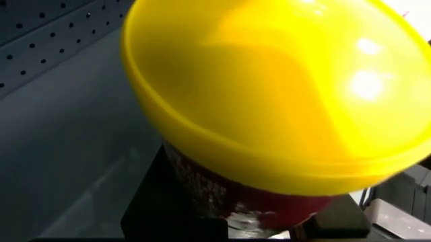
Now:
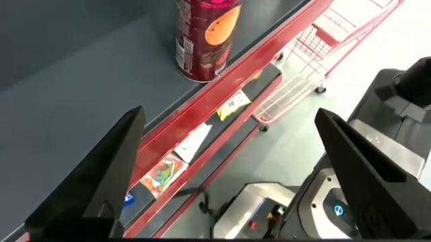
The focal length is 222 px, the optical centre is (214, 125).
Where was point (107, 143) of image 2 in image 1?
on the gripper
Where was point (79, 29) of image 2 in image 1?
[37, 195]
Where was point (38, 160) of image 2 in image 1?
out of view
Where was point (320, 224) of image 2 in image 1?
out of view
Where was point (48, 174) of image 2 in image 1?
out of view
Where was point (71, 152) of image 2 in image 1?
out of view
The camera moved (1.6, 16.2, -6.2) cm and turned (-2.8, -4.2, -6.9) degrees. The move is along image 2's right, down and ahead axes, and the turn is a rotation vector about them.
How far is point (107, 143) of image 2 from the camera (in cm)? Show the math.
Match in image 1: it moves with the camera, so can't triangulate
Estimated depth ≈ 9.4 cm
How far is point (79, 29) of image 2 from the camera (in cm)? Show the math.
Match in image 1: (37, 195)
Lens distortion: small
Without the rotation = (37, 195) rotated by (2.8, 4.2, 6.9) degrees = (58, 161)
Shift in y = 161 - 29 = 132 px
Pixels from centre = 161 - 125 = 36 px
Depth = (focal length × move down - pixels from centre × move ahead) / shift = (222 × 16.2 - 36 × (-6.2)) / 132 = (3596.4 - (-223.2)) / 132 = 3819.6 / 132 = 28.9 cm
